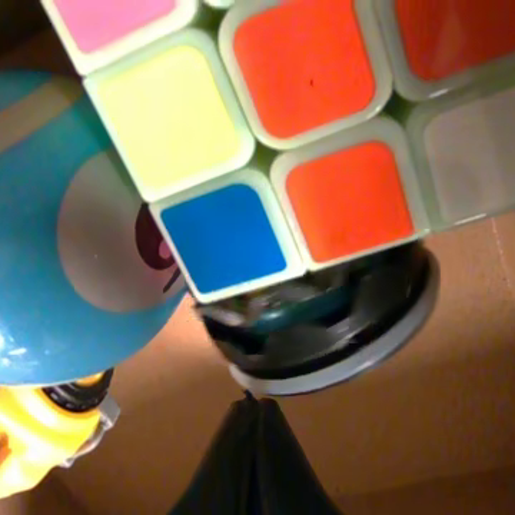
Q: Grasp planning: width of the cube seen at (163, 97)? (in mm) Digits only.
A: 18
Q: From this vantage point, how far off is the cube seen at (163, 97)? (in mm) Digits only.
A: 61
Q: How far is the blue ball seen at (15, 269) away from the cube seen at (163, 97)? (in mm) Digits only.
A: 33
